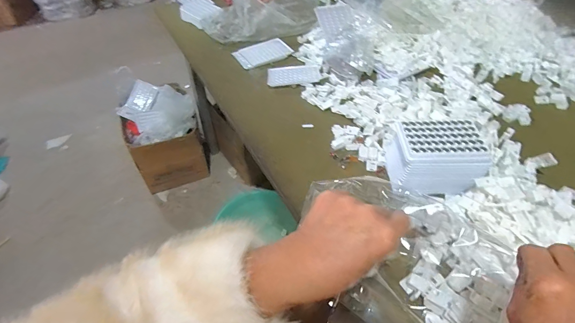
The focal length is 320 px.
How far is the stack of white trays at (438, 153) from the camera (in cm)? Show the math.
Edge pixels: (384, 158), (492, 159)
True span ≈ 18.2 cm
Span in pixels = √((492 - 384)² + (159 - 158)²) = 108 px
Depth = focal length × true span / span in pixels = 320 × 18.2 / 108 = 53.9 cm
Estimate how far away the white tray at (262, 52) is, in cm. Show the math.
Edge pixels: (237, 61), (288, 46)
True span ≈ 14.9 cm
Span in pixels = √((288 - 237)² + (61 - 46)²) = 53 px
Depth = focal length × true span / span in pixels = 320 × 14.9 / 53 = 90.0 cm
